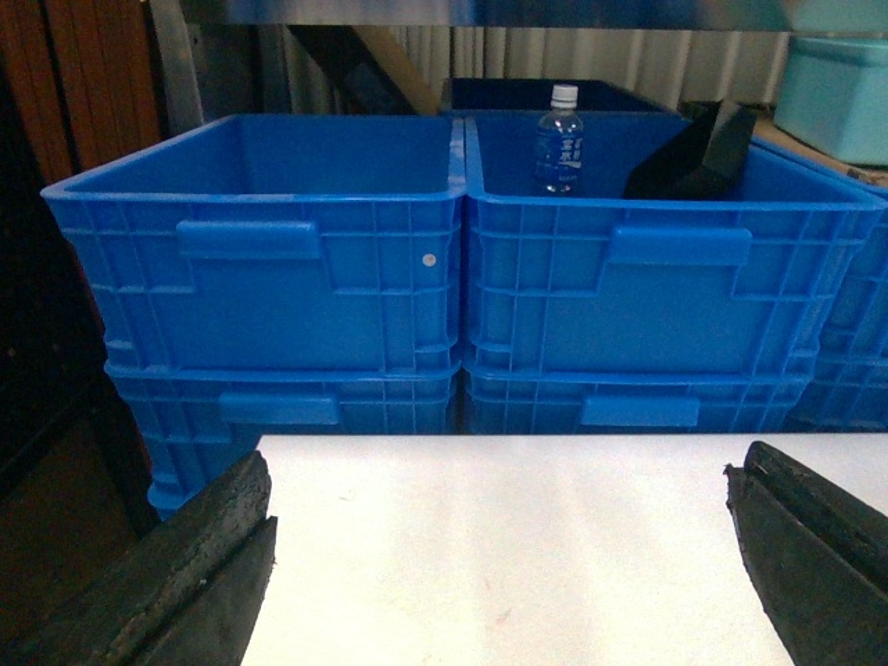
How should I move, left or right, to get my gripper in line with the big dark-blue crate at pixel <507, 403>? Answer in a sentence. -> From the hand's current position, the big dark-blue crate at pixel <507, 403> is to the right.
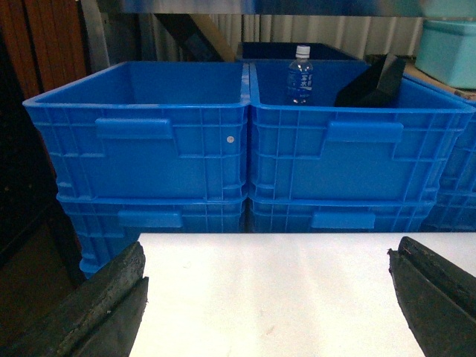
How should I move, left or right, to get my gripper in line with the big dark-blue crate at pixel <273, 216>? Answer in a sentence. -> From the hand's current position, the big dark-blue crate at pixel <273, 216> is to the right.
